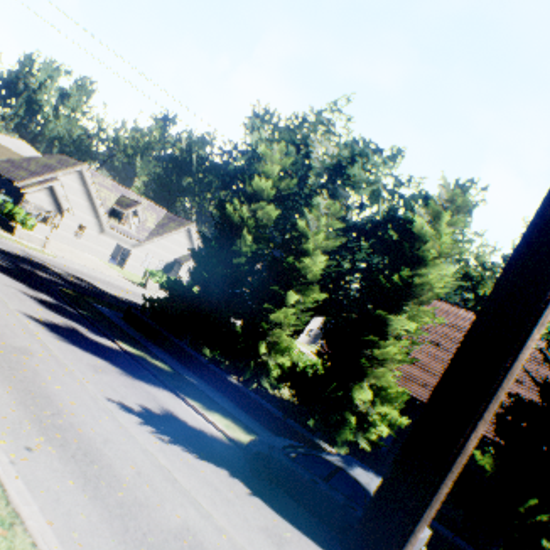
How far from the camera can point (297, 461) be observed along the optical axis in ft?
45.2

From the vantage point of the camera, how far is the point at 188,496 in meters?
10.9

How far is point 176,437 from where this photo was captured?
45.7 ft

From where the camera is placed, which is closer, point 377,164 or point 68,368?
point 68,368

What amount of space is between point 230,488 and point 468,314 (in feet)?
56.5

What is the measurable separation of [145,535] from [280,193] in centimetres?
1939

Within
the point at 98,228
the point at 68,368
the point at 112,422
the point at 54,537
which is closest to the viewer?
the point at 54,537

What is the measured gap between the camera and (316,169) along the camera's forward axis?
112 feet

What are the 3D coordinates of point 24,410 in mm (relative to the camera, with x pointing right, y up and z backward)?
(-5368, -2911, -10628)

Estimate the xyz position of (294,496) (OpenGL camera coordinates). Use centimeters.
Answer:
(45, -563, -1352)

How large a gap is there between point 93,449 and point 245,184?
17.0 metres

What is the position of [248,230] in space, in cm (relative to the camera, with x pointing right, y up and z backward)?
(-135, 198, -2527)

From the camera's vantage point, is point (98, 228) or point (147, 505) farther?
point (98, 228)

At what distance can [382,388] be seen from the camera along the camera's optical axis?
19.3 metres

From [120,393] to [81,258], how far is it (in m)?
33.1

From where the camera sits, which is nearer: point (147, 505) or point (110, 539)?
point (110, 539)

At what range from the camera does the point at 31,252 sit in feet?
112

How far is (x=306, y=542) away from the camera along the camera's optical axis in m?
11.9

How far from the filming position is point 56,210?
156 feet

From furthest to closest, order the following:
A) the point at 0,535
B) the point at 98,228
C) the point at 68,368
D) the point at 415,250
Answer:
1. the point at 98,228
2. the point at 415,250
3. the point at 68,368
4. the point at 0,535

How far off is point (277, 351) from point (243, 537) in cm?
1177

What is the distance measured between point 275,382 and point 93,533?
49.5ft

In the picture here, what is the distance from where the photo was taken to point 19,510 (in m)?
7.12
